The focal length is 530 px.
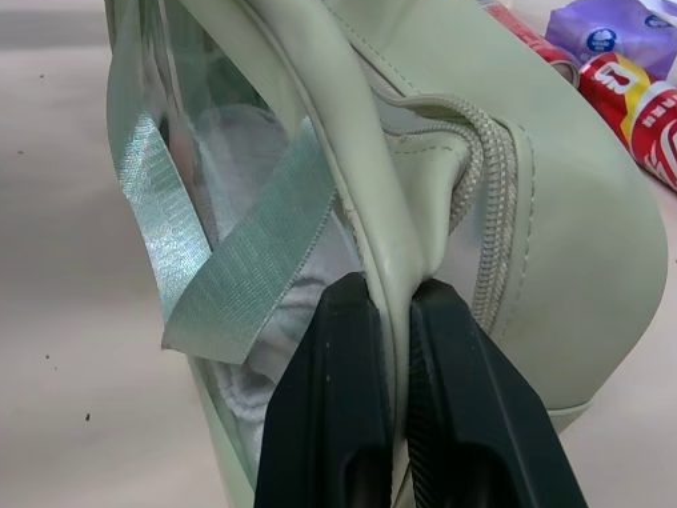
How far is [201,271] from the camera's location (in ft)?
0.402

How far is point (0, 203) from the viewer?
0.881 feet

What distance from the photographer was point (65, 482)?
0.186 m

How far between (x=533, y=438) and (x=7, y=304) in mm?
236

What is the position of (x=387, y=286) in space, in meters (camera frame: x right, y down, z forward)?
(0.007, 0.005, 0.080)

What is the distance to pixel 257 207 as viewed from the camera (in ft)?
0.359

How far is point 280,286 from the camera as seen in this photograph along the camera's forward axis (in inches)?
4.38

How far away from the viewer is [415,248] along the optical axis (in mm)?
85

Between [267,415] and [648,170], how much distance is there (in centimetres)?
41.5

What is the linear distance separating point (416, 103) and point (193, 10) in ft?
0.239

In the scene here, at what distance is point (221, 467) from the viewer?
0.194m

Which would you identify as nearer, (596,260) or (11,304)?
(596,260)

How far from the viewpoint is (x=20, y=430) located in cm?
19.5

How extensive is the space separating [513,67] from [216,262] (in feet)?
0.278

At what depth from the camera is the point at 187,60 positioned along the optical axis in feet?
0.628

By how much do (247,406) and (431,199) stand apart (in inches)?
4.85

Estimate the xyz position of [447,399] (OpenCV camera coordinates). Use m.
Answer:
(0.013, 0.018, 0.065)

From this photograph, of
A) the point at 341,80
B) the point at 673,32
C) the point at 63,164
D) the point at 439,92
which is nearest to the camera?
the point at 341,80

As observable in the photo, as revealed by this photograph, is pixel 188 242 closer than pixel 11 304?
Yes

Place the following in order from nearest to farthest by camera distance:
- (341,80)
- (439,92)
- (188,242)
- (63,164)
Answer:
(341,80)
(439,92)
(188,242)
(63,164)

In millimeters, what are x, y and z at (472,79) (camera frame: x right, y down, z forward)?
(32, -42, 125)

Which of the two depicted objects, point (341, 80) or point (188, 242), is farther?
point (188, 242)

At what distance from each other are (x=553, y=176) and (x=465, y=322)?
0.043 m
